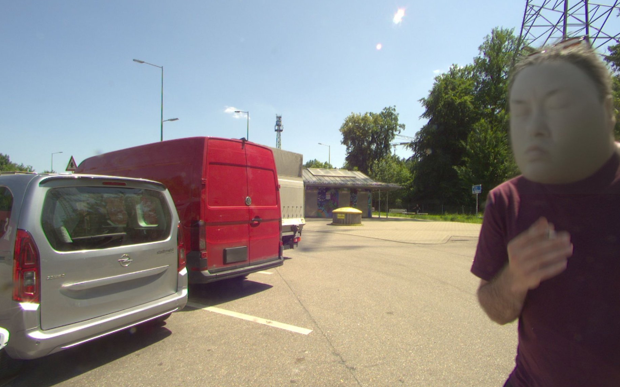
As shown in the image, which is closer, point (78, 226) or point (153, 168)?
point (78, 226)

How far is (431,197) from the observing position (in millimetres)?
54166

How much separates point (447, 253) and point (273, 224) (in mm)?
6759

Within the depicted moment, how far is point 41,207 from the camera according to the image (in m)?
2.76

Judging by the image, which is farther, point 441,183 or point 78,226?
point 441,183

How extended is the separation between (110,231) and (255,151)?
9.83 feet

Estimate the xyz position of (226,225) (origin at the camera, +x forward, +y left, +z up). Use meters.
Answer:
(5.13, 1.29, -0.48)

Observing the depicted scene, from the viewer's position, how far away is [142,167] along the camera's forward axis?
5.86 m

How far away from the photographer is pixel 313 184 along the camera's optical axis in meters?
27.3

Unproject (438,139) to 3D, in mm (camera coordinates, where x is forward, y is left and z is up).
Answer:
(49917, -19048, 7657)

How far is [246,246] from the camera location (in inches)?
211

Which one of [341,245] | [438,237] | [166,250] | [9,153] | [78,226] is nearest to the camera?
[78,226]

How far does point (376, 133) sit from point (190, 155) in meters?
60.7

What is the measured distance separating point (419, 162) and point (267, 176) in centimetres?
5248

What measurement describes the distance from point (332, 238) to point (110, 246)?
11995 millimetres

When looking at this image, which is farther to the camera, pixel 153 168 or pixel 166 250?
pixel 153 168

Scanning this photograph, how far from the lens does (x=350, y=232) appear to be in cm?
1763

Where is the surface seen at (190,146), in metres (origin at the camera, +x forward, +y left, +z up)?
(5.14, 1.85, 0.70)

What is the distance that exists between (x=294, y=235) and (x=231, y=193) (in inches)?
160

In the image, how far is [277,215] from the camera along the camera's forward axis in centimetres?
616

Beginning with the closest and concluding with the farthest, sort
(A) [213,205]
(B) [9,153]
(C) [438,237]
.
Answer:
1. (A) [213,205]
2. (C) [438,237]
3. (B) [9,153]

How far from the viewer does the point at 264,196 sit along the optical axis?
5.85m

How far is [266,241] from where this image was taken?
5822mm
